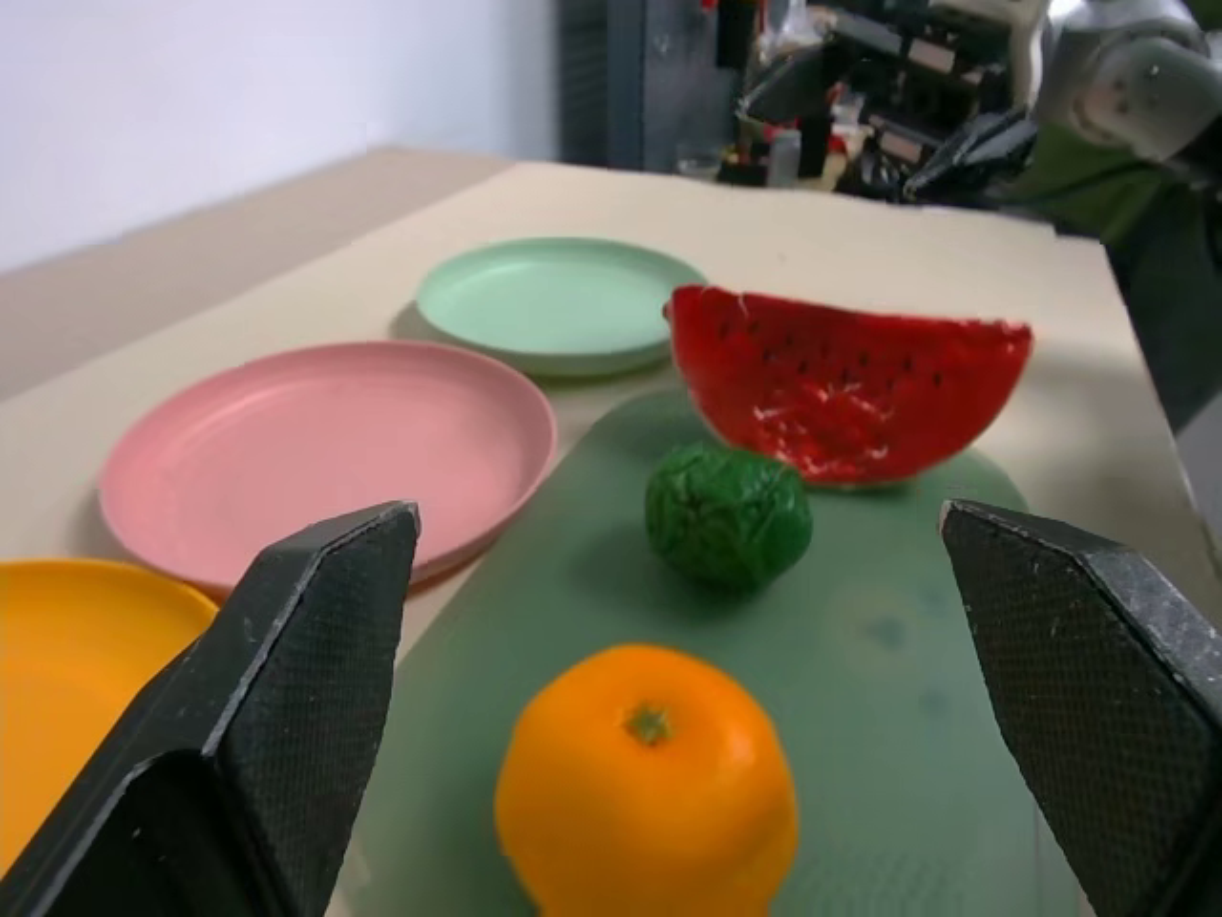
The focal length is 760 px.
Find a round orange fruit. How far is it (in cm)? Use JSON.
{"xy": [646, 801], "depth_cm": 15.5}
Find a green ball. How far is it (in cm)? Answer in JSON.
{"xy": [728, 511], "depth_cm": 25.7}
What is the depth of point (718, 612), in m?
0.276
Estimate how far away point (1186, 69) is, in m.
0.308
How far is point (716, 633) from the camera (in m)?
0.268
